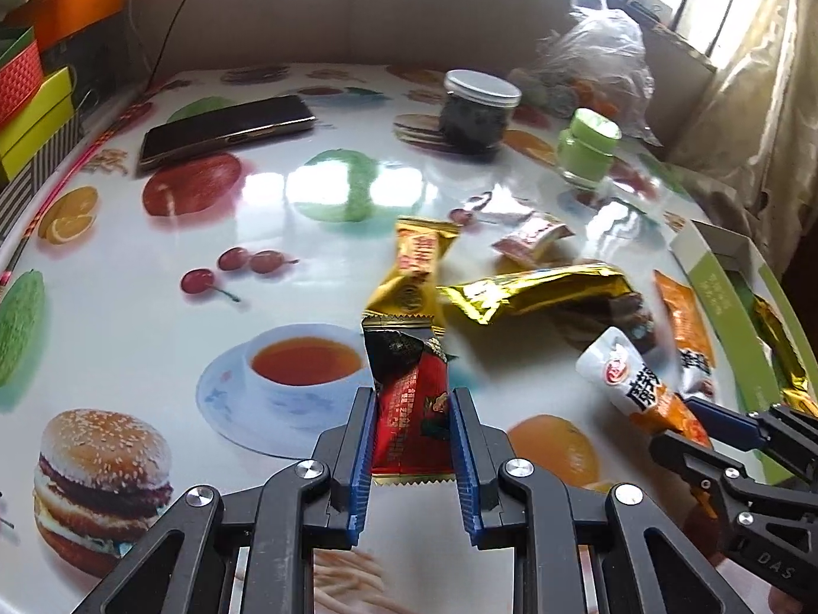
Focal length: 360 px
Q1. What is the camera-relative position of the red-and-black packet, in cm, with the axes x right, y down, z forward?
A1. (-0.1, 1.6, 11.5)

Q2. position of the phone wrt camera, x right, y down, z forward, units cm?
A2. (-14.8, -16.0, 26.5)

